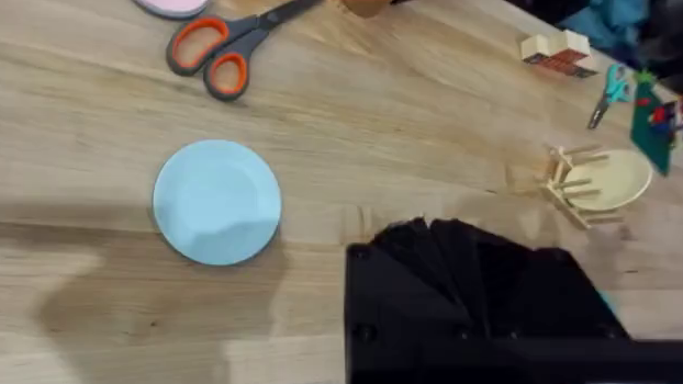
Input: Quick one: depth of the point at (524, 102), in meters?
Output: Around 0.639 m.
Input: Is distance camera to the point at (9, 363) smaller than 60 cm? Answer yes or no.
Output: yes
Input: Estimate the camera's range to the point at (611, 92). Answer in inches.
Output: 30.6 in.
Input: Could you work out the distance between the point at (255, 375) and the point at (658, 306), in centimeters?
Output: The distance is about 82.6 cm.
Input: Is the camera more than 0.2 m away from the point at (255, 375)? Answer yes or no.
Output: yes
